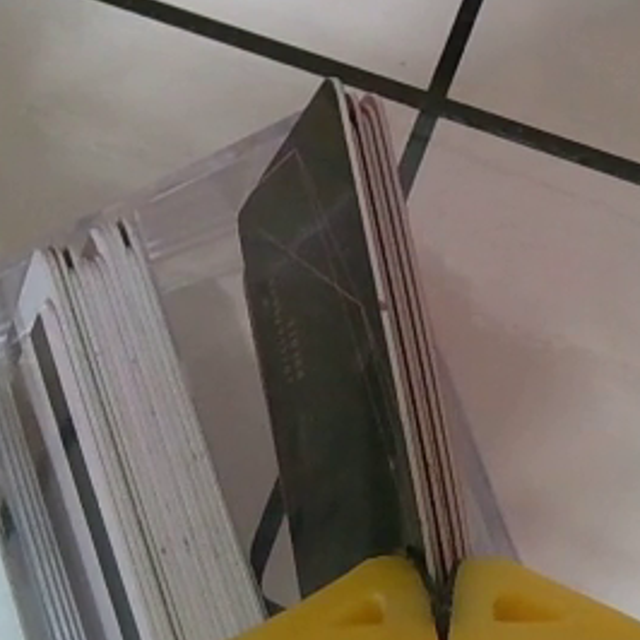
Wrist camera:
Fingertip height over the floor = 8.1 cm
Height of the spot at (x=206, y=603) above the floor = 6.3 cm
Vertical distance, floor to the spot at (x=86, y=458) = 6.3 cm
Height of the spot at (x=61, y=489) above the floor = 6.0 cm
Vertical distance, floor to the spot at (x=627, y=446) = 0.0 cm
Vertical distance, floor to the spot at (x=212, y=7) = 0.0 cm
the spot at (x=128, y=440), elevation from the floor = 6.4 cm
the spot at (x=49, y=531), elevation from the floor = 5.6 cm
